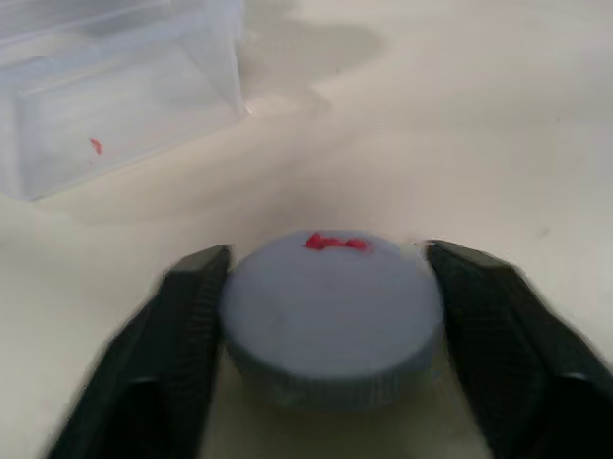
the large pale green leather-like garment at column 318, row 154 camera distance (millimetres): Not in frame
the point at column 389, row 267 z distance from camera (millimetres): 87
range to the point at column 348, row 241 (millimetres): 95
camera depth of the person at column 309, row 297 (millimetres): No person visible
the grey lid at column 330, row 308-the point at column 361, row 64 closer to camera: grey lid at column 330, row 308
